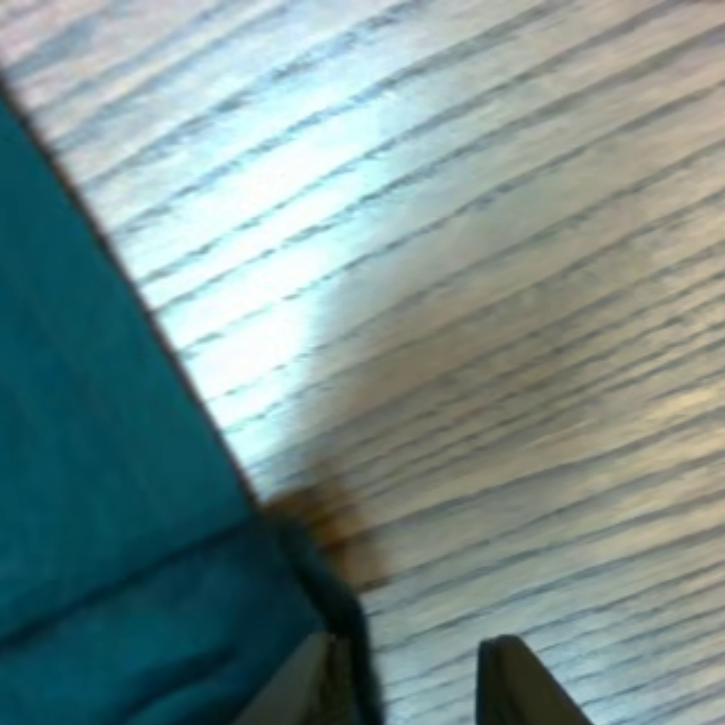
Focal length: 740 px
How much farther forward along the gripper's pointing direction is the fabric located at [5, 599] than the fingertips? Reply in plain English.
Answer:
6.1 centimetres along the approach axis.
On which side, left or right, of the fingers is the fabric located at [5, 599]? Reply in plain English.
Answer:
Left for the fabric located at [5, 599].
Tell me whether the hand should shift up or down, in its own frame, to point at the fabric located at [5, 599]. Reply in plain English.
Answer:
Go down.
